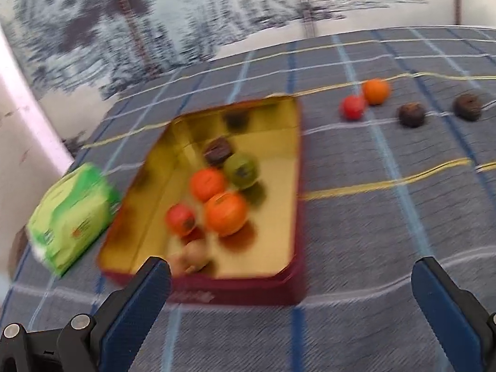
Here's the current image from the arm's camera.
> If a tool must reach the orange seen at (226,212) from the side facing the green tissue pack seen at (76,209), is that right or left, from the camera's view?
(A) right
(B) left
B
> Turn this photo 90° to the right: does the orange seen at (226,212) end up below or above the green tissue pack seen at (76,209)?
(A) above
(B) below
B
